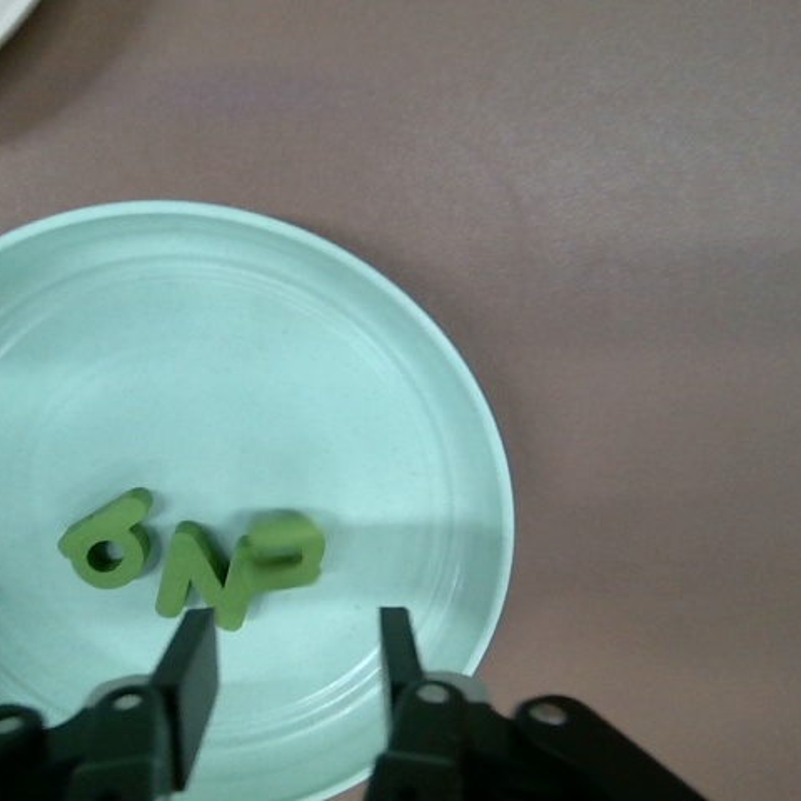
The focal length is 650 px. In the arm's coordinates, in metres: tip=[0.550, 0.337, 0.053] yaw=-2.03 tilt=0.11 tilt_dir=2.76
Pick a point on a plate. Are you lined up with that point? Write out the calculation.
Plate: pixel (207, 357)
Spot straight below the gripper: (302, 554)
Offset right in the image ≈ -0.029 m
Offset up in the image ≈ 0.064 m
Image right, in the arm's axes = (cos(yaw), sin(yaw)) = (cos(-2.03), sin(-2.03)) = (-0.443, -0.896)
Image up, in the arm's axes = (-sin(yaw), cos(yaw)) = (0.896, -0.443)
Move = offset right * image right + offset up * image up = -0.029 * (-0.443, -0.896) + 0.064 * (0.896, -0.443) = (0.070, -0.002) m
Target = tip + move = (0.550, 0.337) + (0.070, -0.002) = (0.620, 0.335) m
Length of the move = sqrt(0.070^2 + (-0.002)^2) = 0.070 m
Lined up (within 0.02 m)? 0.070 >= 0.02, so no
